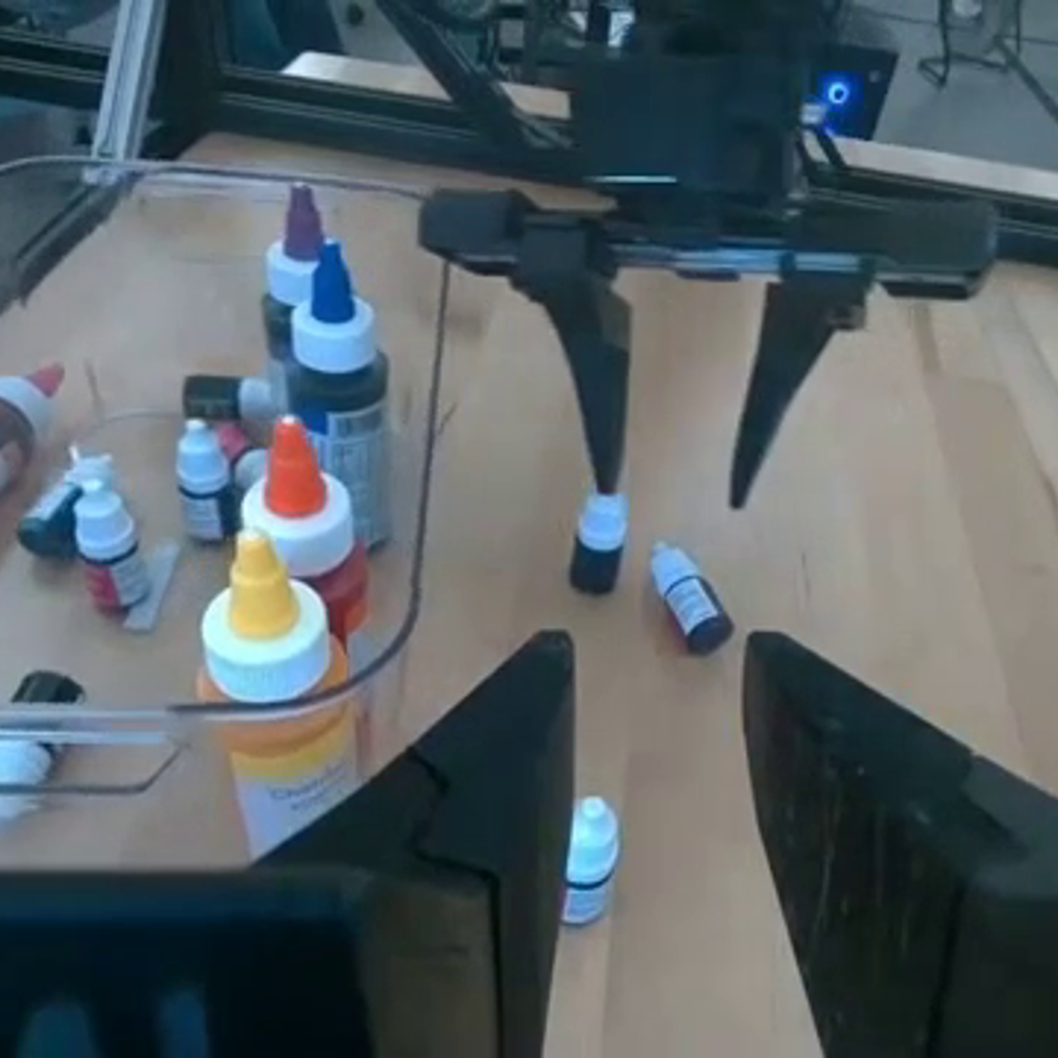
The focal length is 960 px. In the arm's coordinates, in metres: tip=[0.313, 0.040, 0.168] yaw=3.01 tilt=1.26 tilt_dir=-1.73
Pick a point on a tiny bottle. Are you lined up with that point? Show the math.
Tiny bottle: pixel (107, 530)
Spot straight below the gripper: below the image
Offset right in the image ≈ -0.154 m
Offset up in the image ≈ 0.168 m
Image right, in the arm's axes = (cos(yaw), sin(yaw)) = (cos(3.01), sin(3.01)) = (-0.991, 0.131)
Image up, in the arm's axes = (-sin(yaw), cos(yaw)) = (-0.131, -0.991)
Move = offset right × image right + offset up × image up = -0.154 × (-0.991, 0.131) + 0.168 × (-0.131, -0.991) = (0.131, -0.187) m
Target = tip + move = (0.313, 0.040) + (0.131, -0.187) = (0.444, -0.147) m
Length of the move = √(0.131² + (-0.187)²) = 0.228 m
Lined up (within 0.02 m)? 0.228 ≥ 0.02, so no
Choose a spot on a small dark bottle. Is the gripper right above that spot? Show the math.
Small dark bottle: pixel (603, 509)
Spot straight below the gripper: below the image
Offset right in the image ≈ 0.010 m
Offset up in the image ≈ 0.199 m
Image right, in the arm's axes = (cos(yaw), sin(yaw)) = (cos(3.01), sin(3.01)) = (-0.991, 0.131)
Image up, in the arm's axes = (-sin(yaw), cos(yaw)) = (-0.131, -0.991)
Move = offset right × image right + offset up × image up = 0.010 × (-0.991, 0.131) + 0.199 × (-0.131, -0.991) = (-0.036, -0.196) m
Target = tip + move = (0.313, 0.040) + (-0.036, -0.196) = (0.277, -0.156) m
Length of the move = √((-0.036)² + (-0.196)²) = 0.199 m
Lined up (within 0.02 m)? 0.199 ≥ 0.02, so no
